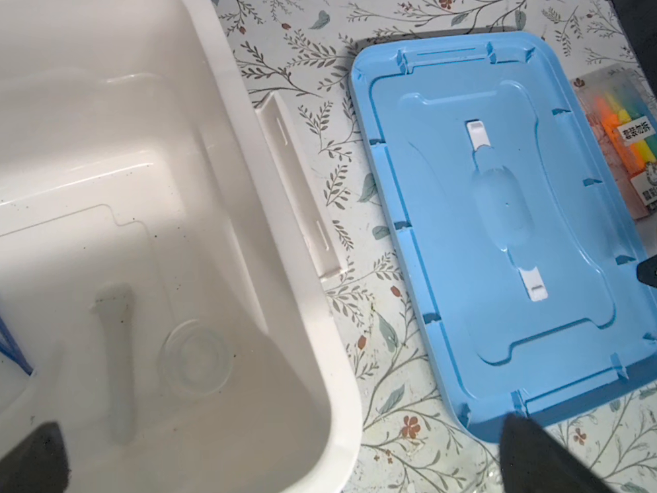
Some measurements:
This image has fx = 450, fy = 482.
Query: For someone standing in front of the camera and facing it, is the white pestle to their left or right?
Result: right
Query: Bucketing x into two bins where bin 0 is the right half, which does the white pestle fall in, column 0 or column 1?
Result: column 1
